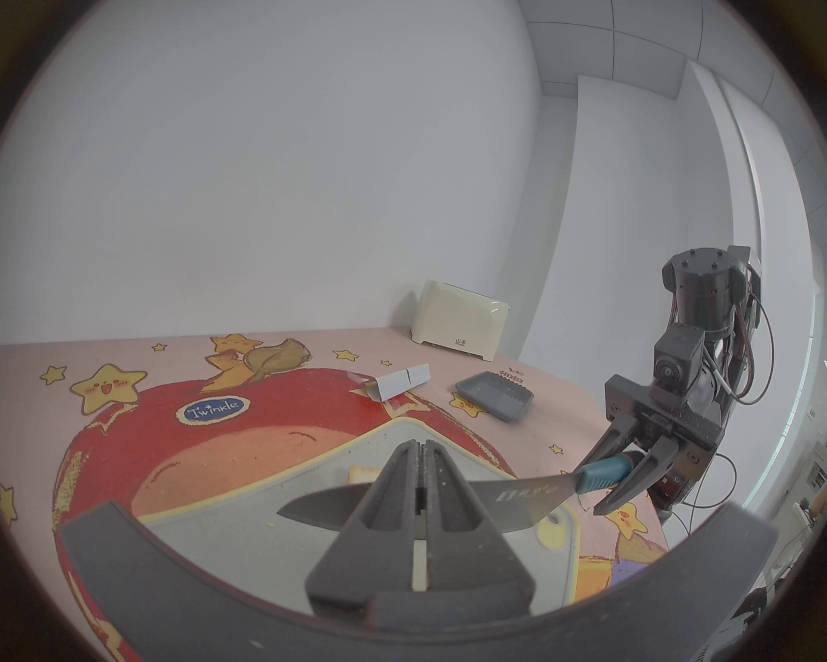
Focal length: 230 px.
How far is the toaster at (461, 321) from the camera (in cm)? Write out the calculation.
Real size ≈ 23.5 cm
Edges: (417, 308), (501, 334)
Size in pixels = √((501 − 417)² + (334 − 308)²) = 88 px
Distance = focal length × real size ÷ size in pixels = 230 × 23.5 ÷ 88 = 61.4 cm
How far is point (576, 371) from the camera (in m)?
1.185
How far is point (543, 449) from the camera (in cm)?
24.5
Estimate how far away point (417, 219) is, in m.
0.574
